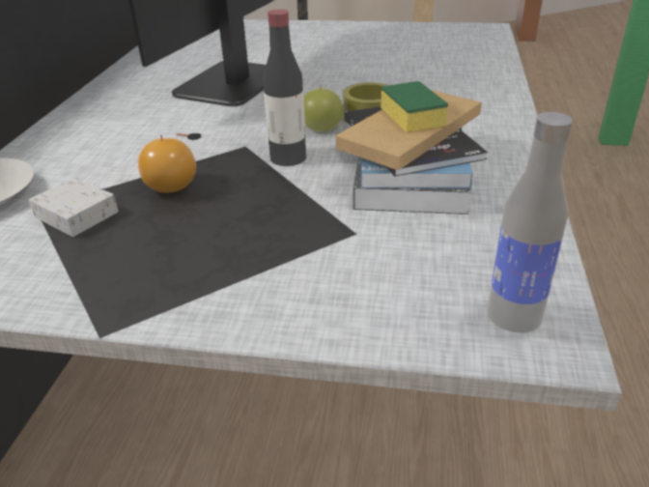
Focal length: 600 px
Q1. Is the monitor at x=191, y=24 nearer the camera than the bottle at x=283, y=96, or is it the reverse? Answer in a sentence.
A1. The nearer to the camera, of the monitor at x=191, y=24 and the bottle at x=283, y=96, is the bottle.

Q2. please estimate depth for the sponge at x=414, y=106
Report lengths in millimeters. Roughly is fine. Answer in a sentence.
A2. Along the camera's viewing axis, the sponge at x=414, y=106 is 828 mm out.

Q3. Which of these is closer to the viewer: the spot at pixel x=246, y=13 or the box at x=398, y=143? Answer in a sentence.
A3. Comparing the spot at pixel x=246, y=13 and the box at x=398, y=143, the smaller distance from the camera belongs to the box at x=398, y=143.

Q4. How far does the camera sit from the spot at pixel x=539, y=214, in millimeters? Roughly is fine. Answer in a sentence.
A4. The image puts the spot at pixel x=539, y=214 at a depth of 562 mm.

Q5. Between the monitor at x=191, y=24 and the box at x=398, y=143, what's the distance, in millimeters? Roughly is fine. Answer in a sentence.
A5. The monitor at x=191, y=24 and the box at x=398, y=143 sit about 519 mm from each other.

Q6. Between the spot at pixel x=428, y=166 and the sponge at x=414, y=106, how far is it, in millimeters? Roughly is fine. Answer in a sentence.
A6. The distance separating the sponge at x=414, y=106 and the spot at pixel x=428, y=166 is roughly 86 mm.

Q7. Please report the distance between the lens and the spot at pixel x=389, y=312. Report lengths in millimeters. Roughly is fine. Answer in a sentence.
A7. The camera sees the spot at pixel x=389, y=312 at a depth of 676 mm.

